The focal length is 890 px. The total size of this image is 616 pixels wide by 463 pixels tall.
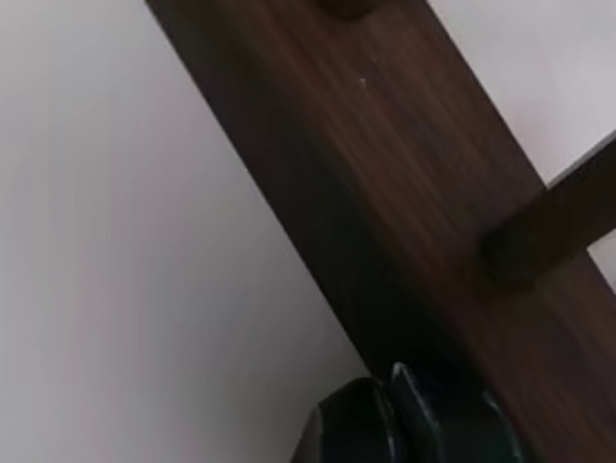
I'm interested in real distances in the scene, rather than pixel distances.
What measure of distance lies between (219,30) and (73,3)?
0.027m

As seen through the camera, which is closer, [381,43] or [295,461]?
[295,461]

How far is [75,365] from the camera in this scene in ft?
0.325

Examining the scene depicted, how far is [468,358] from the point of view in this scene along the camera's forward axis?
0.094 m

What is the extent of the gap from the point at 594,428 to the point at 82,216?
0.064 m

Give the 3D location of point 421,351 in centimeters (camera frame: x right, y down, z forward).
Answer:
(1.3, 1.3, 9.8)

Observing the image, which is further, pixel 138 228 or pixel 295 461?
pixel 138 228

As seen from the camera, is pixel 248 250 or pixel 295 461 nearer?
pixel 295 461

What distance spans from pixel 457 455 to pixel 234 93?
0.183 ft

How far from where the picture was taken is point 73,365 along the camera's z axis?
9.9 cm

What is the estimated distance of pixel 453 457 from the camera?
6.8 centimetres

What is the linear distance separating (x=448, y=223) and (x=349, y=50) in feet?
0.075

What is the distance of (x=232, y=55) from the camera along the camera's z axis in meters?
0.105

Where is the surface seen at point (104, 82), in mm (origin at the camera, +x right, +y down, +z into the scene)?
(-26, -19, 117)

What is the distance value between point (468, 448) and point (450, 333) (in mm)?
25

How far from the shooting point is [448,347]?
3.71 inches

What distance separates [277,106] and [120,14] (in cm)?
3.4

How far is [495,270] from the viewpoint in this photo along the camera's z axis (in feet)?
0.315

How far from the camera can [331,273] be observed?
10.7 cm

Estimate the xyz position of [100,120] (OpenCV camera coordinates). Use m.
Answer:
(-0.026, -0.014, 0.114)

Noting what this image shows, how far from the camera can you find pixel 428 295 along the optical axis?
0.310ft
